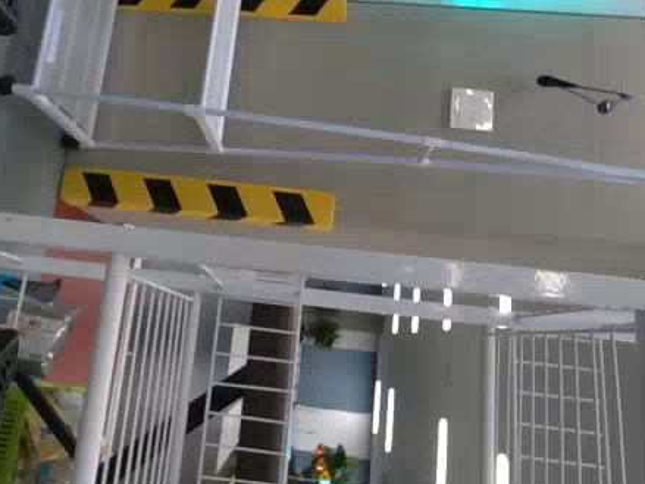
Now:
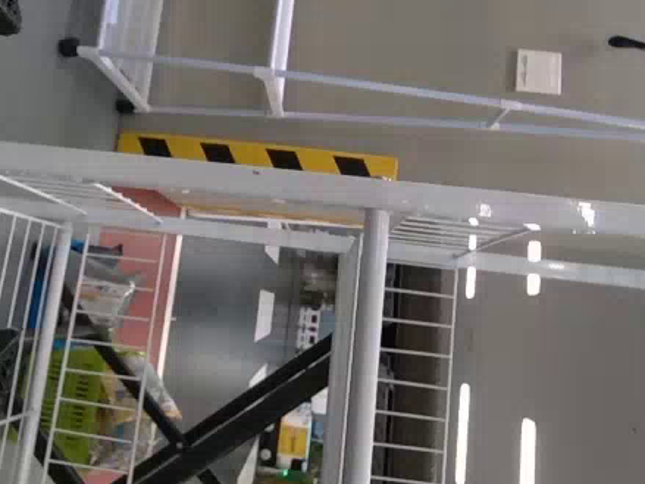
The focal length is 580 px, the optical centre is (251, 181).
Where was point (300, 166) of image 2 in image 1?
[240, 204]
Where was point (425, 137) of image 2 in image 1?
[365, 173]
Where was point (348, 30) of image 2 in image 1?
[290, 69]
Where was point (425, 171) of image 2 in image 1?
[365, 206]
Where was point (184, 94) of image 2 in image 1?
[128, 132]
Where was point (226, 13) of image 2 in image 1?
[171, 52]
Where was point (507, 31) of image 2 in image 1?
[442, 71]
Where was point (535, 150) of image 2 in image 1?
[469, 185]
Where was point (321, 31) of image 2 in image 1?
[263, 70]
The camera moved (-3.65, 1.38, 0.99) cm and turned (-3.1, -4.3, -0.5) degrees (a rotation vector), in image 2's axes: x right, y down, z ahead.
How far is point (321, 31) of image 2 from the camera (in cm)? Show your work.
Match in image 1: (263, 70)
Lens distortion: small
Corrected for the turn = (263, 70) rotated by (3.1, 4.3, 0.5) degrees = (308, 37)
Disparity in x = 308 - 321 = -13 px
Pixels from centre = 308 - 251 = 57 px
Depth = (focal length * move right - pixels from centre * move ahead) / disparity = (580 * (-3.65) - 57 * 0.99) / (-13) = (-2117 - 56.43) / (-13) = -2173.43 / (-13) = 167.2 cm
